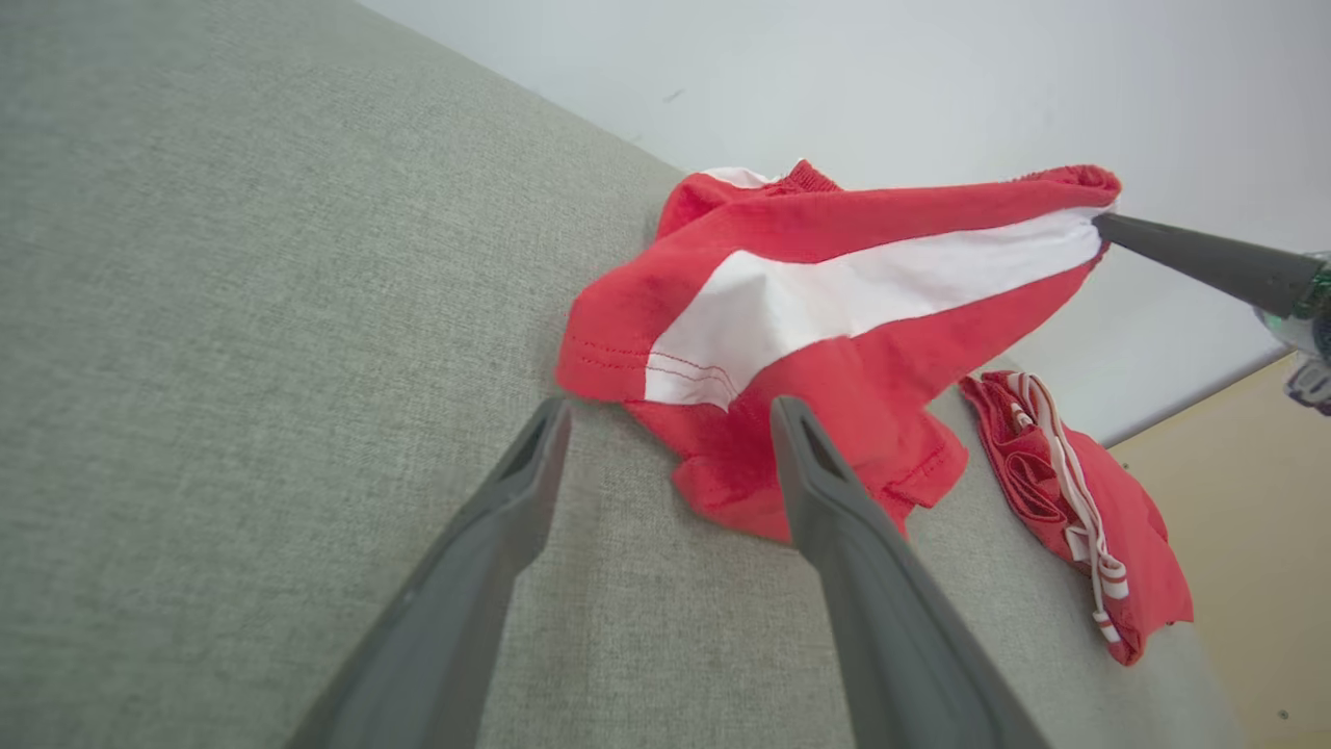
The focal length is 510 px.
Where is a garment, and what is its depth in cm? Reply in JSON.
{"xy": [880, 287], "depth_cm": 21.1}
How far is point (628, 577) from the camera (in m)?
0.146
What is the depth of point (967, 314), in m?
0.215
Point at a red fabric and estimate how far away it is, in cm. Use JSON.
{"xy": [834, 216], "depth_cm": 20.1}
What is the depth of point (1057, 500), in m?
0.297
